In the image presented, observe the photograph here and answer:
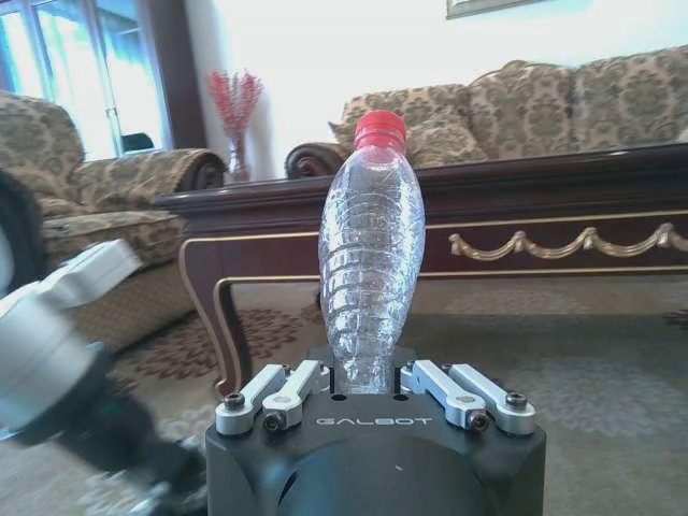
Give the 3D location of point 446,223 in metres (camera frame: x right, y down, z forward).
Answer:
(0.196, -0.069, 0.767)

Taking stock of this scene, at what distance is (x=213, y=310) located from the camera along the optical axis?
0.976 meters

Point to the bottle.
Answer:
(372,257)

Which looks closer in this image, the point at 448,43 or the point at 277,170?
the point at 448,43

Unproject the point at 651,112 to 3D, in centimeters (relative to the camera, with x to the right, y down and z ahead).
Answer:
(152.0, -72.3, 202.4)

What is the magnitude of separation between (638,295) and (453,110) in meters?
1.368

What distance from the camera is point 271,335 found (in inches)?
55.98

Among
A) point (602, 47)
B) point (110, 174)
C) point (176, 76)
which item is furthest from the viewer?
point (176, 76)

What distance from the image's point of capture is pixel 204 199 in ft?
2.848

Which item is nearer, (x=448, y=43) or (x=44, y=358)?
(x=44, y=358)

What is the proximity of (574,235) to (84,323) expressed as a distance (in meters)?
1.230

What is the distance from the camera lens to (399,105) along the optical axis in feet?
7.932

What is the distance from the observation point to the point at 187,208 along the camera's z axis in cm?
89.5

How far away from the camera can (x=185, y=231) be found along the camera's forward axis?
930mm

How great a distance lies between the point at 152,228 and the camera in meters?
1.350

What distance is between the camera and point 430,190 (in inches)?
29.52

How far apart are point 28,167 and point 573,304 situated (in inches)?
79.67

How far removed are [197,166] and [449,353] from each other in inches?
46.83
